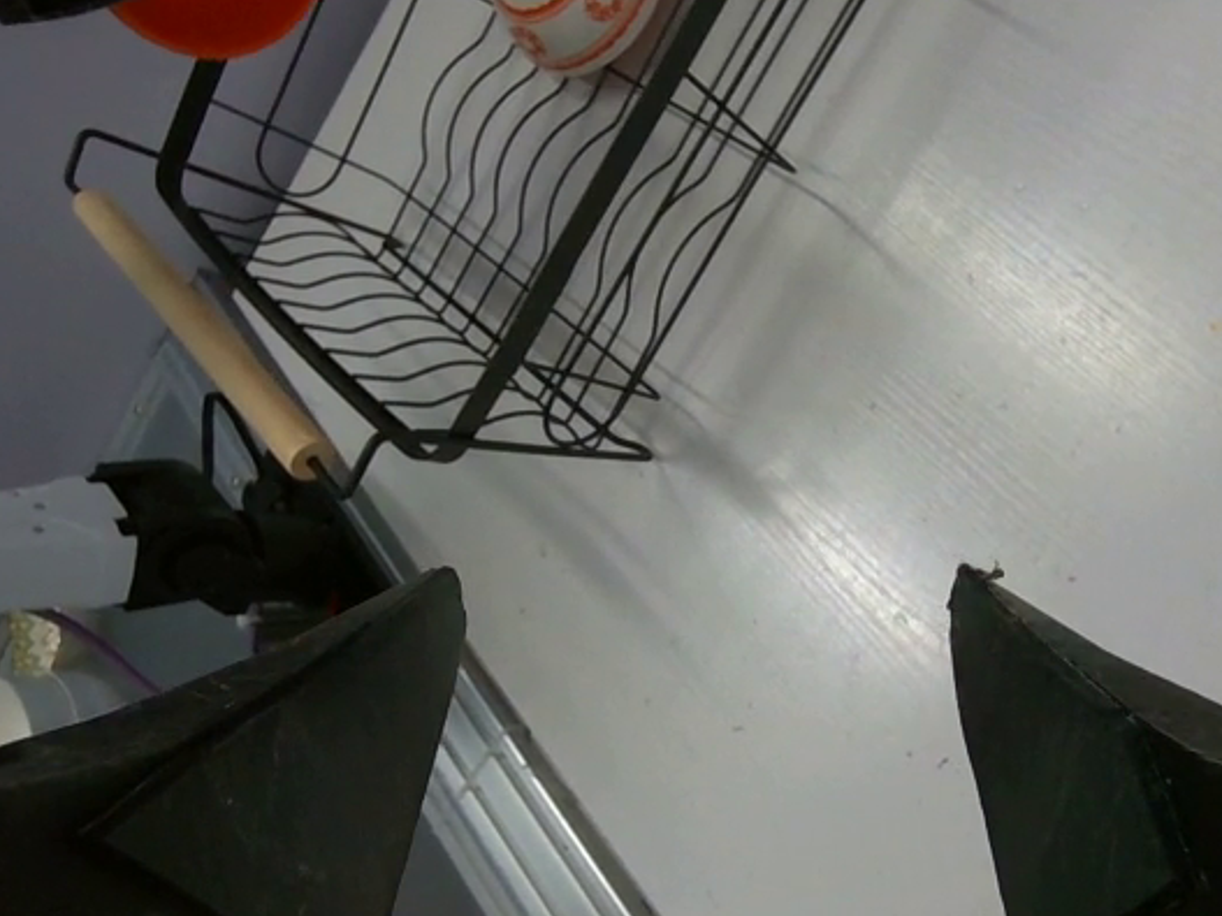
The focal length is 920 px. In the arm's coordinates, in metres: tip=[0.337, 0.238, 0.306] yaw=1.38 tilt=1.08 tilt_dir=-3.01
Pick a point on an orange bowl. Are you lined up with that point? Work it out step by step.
Orange bowl: at (244, 10)
Spot straight below the gripper: (1068, 589)
Offset right in the image ≈ -0.296 m
Offset up in the image ≈ 0.251 m
Image right, in the arm's axes = (cos(yaw), sin(yaw)) = (cos(1.38), sin(1.38)) = (0.190, 0.982)
Image up, in the arm's axes = (-sin(yaw), cos(yaw)) = (-0.982, 0.190)
Move = offset right × image right + offset up × image up = -0.296 × (0.190, 0.982) + 0.251 × (-0.982, 0.190) = (-0.303, -0.243) m
Goal = tip + move = (0.337, 0.238) + (-0.303, -0.243) = (0.034, -0.005) m
Distance to move = √((-0.303)² + (-0.243)²) = 0.388 m
Lined up (within 0.02 m)? 0.388 ≥ 0.02, so no
